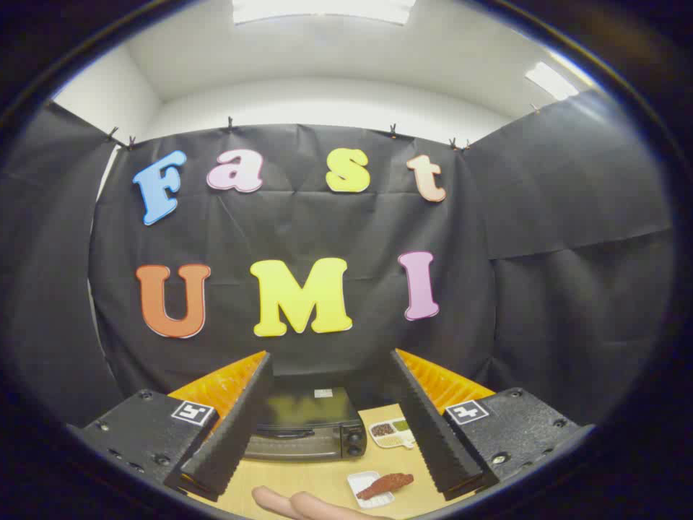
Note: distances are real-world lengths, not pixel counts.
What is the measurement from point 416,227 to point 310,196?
53.6 centimetres

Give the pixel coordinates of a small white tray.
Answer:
(361, 479)

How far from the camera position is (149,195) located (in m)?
0.795

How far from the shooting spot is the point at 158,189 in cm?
81.4

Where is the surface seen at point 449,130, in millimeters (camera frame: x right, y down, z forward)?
(781, -1101, 1334)

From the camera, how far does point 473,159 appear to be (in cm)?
110.7

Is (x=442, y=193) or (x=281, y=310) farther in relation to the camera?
(x=442, y=193)

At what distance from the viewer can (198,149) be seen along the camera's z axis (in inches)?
35.28

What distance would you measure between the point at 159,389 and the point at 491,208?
6.688 ft

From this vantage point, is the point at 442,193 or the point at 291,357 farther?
the point at 442,193

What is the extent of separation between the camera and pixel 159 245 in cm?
79.4

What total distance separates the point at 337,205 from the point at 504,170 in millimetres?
913

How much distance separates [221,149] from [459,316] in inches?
62.05

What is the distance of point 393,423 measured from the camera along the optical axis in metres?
0.520

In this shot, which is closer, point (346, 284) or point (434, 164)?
point (346, 284)

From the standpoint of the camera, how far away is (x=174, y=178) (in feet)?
2.793

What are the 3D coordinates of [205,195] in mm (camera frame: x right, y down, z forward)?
(-639, -345, 882)

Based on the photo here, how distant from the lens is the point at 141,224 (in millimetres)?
774
